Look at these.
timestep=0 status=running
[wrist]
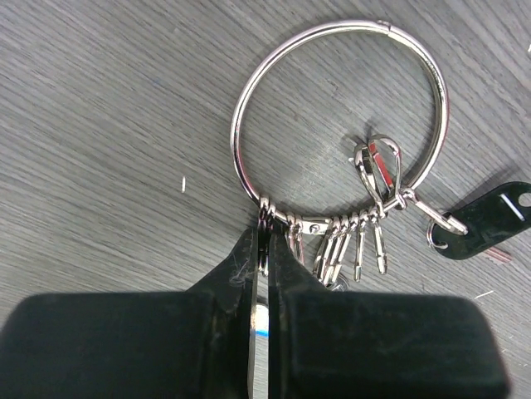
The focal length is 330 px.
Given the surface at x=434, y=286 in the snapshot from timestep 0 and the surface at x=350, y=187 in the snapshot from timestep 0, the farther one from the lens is the surface at x=434, y=286 in the snapshot from timestep 0.
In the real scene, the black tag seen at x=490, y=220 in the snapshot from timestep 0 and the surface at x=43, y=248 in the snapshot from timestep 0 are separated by 20.0 cm, point to point.
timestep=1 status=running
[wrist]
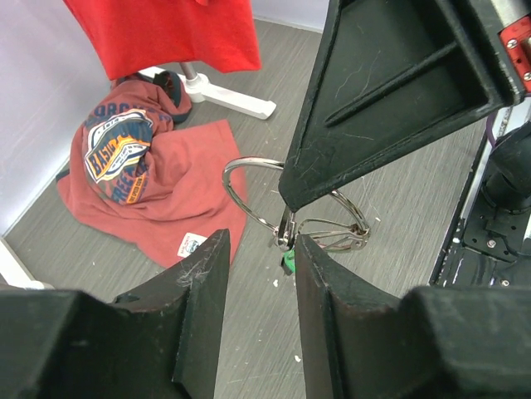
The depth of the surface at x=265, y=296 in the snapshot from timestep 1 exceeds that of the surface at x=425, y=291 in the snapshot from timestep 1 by 44.4 cm.
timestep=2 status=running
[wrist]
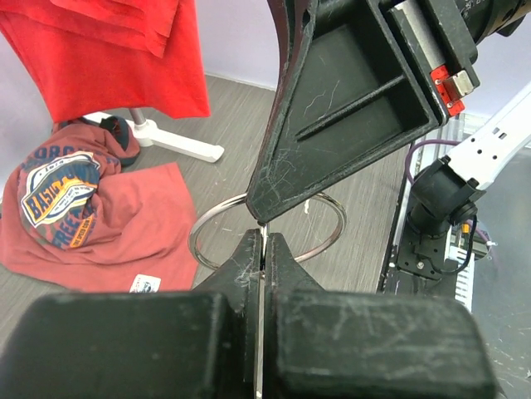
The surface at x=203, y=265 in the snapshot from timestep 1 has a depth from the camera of 9.9 cm.
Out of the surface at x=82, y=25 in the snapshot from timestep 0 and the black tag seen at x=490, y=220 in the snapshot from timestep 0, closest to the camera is the surface at x=82, y=25 in the snapshot from timestep 0.
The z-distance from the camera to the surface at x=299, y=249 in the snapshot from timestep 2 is 54.7 cm.
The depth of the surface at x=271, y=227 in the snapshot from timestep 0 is 14.3 cm.
